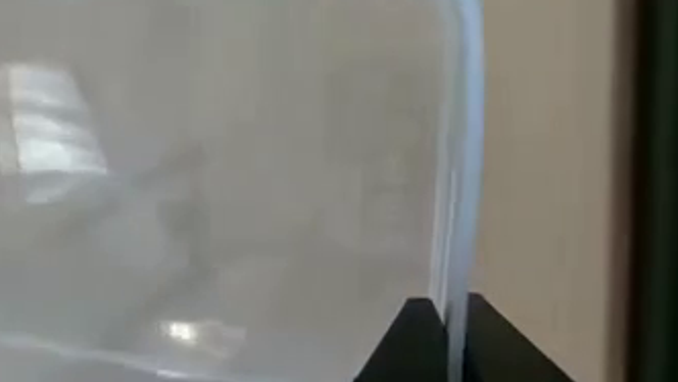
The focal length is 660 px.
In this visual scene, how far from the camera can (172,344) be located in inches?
9.19

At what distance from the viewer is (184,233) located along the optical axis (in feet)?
0.743

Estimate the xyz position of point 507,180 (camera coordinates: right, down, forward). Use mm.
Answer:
(53, -3, 206)

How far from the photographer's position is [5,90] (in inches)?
9.48

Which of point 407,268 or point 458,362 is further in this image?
point 407,268

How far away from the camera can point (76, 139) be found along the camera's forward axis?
0.769 ft

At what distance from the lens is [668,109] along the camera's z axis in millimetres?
215

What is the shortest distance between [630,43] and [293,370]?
0.154 m

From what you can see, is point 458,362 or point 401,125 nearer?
point 458,362

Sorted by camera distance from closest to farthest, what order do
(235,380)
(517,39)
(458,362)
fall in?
(458,362), (517,39), (235,380)

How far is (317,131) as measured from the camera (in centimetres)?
21.1

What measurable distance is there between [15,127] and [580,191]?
0.198 meters

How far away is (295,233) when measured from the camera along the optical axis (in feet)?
0.710

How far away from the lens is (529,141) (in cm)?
20.5

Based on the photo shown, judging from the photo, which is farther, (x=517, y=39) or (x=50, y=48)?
(x=50, y=48)

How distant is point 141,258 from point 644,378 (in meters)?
0.180

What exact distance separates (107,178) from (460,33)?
0.129 metres

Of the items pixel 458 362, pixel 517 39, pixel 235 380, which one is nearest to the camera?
pixel 458 362

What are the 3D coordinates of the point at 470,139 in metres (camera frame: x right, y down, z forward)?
(0.041, -0.016, 0.205)

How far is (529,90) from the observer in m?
0.202

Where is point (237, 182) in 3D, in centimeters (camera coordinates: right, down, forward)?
(-3.3, -0.2, 21.9)
